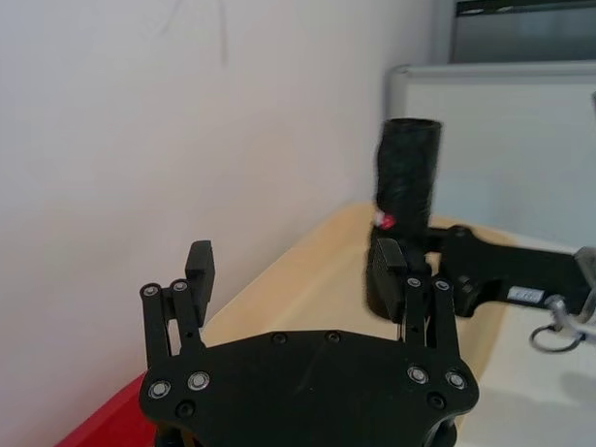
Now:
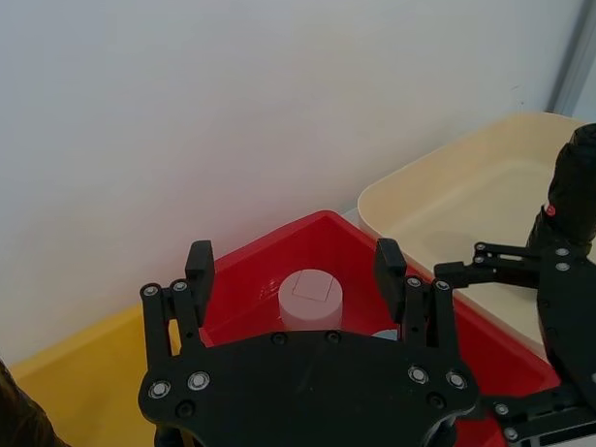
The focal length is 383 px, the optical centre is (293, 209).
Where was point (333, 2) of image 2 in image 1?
[108, 169]
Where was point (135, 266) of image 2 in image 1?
out of view
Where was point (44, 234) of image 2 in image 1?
out of view
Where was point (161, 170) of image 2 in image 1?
out of view
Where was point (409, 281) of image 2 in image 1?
on the gripper
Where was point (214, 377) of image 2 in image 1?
on the gripper
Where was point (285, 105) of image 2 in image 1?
[72, 282]
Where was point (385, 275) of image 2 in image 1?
on the gripper
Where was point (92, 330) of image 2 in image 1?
out of view
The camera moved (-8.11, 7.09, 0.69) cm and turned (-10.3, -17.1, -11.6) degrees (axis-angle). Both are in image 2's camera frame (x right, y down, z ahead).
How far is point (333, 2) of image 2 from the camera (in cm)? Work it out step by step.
Match in image 1: (108, 169)
Lens distortion: small
With the camera's turn undone = (108, 169) rotated by (10.3, 17.1, 11.6) degrees = (247, 80)
Parallax in x = 247 - 333 = -86 px
Pixels from centre = 247 - 293 = -46 px
Depth = (focal length × move right - pixels from centre × move ahead) / parallax = (383 × (-8.11) - (-46) × 0.69) / (-86) = (-3106.13 - (-31.74)) / (-86) = -3074.39 / (-86) = 35.7 cm
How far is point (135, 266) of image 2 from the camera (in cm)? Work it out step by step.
Match in image 1: out of view, so can't triangulate
Depth ≈ 34.6 cm
